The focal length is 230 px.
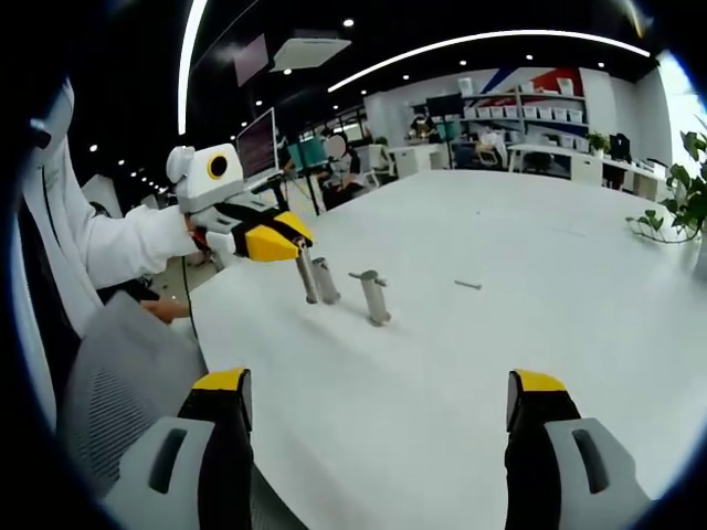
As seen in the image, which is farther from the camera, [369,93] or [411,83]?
[369,93]

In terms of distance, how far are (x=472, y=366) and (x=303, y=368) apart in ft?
0.570

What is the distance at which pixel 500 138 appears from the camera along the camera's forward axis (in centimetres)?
331.5

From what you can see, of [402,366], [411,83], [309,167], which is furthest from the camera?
[411,83]

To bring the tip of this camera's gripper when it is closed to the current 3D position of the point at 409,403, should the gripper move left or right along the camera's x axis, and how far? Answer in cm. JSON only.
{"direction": "right", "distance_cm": 3.2}

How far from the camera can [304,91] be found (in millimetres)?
1569

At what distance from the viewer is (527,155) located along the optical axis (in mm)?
2919

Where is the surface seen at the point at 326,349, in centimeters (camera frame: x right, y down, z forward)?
(-4.6, 9.0, 25.2)

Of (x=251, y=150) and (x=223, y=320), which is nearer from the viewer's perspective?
(x=223, y=320)

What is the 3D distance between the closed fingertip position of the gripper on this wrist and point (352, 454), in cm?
8.6

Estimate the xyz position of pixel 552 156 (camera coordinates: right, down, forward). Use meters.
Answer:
(3.036, -1.868, 2.590)

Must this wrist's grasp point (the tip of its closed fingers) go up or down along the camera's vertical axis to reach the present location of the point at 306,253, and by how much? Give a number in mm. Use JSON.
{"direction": "up", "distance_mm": 76}

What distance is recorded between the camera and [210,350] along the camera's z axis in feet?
0.923

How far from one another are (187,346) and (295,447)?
253mm

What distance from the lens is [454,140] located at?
3.604 metres

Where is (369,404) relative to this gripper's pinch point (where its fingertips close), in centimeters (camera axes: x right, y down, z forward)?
(-0.2, 5.7, 5.7)

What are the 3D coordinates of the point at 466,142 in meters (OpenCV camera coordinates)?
(1.927, -2.471, 3.781)

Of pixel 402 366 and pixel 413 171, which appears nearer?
pixel 402 366

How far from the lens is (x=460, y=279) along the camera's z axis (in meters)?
0.304

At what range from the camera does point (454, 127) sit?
347.6 centimetres

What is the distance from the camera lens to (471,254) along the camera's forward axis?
1.155 feet

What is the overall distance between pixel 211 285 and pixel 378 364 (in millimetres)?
478

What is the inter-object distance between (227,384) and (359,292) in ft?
0.913

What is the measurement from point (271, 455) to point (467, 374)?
0.630ft

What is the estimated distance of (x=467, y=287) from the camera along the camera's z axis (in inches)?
11.31

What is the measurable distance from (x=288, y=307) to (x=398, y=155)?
3483 millimetres

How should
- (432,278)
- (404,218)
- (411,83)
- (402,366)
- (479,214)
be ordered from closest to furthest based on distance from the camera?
(402,366) → (432,278) → (479,214) → (404,218) → (411,83)
